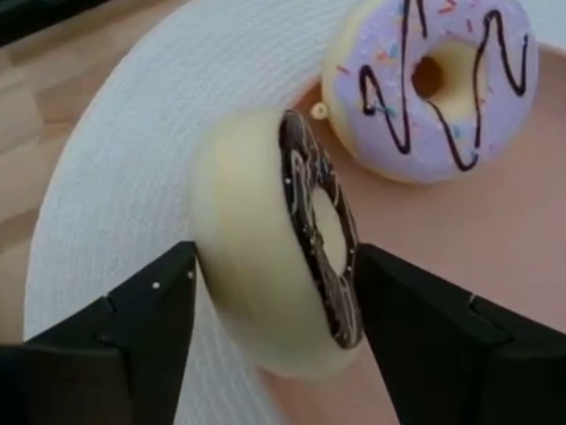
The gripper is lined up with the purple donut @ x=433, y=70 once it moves 0.065 m right and 0.043 m up.
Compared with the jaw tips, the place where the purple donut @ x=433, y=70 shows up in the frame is higher.
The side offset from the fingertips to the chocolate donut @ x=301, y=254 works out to 0.004 m right.
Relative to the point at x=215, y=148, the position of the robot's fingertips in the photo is lower.
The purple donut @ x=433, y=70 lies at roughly 0.164 m from the camera.
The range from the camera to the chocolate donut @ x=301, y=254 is 0.093 m.
